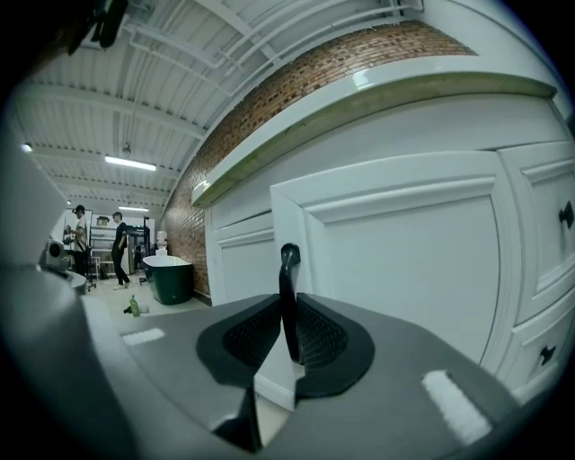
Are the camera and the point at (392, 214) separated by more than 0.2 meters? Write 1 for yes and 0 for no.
0
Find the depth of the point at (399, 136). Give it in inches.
About 4.4 inches
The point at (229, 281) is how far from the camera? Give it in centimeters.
About 30.0 centimeters
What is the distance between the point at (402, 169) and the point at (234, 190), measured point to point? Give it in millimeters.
About 309 millimeters
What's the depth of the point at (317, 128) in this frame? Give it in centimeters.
About 16.7 centimeters
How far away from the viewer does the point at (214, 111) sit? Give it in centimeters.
About 170.9 centimeters
